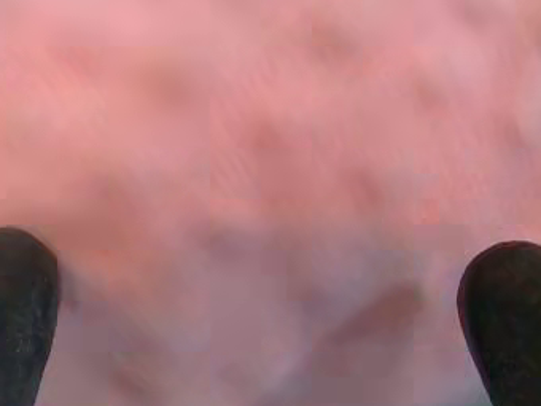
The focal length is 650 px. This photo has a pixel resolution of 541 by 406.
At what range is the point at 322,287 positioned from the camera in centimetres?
11.8

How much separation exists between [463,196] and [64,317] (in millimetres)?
74

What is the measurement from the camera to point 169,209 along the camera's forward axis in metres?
0.10

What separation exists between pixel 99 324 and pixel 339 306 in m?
0.04

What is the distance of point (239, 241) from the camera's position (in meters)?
0.11

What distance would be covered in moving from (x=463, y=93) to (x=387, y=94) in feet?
0.05

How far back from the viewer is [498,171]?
4.82 inches

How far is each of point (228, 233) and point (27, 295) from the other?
1.43 inches

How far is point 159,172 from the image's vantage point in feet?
0.34

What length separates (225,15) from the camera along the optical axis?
0.11 meters

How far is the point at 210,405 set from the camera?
0.12 m

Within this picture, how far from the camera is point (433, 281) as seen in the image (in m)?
0.12

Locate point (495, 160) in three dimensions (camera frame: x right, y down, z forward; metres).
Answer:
(0.041, -0.008, 0.122)

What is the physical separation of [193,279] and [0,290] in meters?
0.04

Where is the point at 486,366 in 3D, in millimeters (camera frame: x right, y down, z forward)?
(33, 25, 100)

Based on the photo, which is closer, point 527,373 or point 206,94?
point 527,373

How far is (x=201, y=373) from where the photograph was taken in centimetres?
11.6

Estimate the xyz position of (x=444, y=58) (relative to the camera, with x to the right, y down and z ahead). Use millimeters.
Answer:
(31, -26, 120)

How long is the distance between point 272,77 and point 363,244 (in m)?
0.03

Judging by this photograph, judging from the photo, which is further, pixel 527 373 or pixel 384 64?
pixel 384 64
